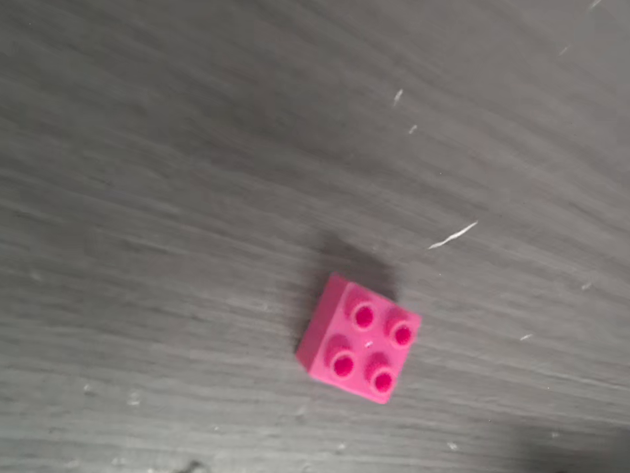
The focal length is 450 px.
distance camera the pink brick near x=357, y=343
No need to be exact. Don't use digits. fifteen centimetres
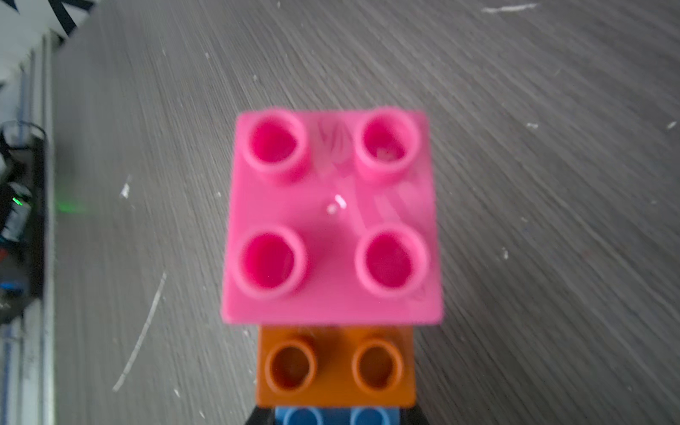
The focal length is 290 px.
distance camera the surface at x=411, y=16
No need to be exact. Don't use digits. seventeen centimetres
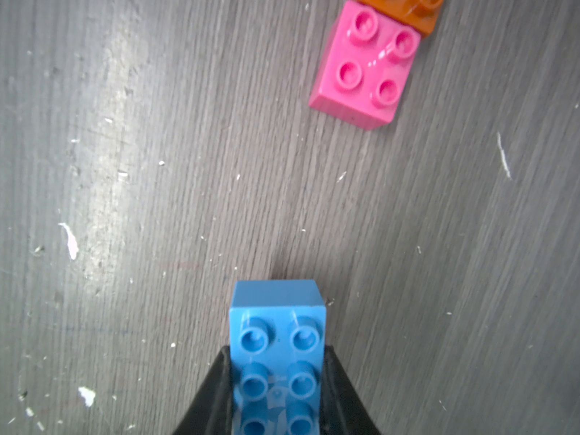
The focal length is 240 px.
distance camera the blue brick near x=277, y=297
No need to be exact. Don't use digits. eight centimetres
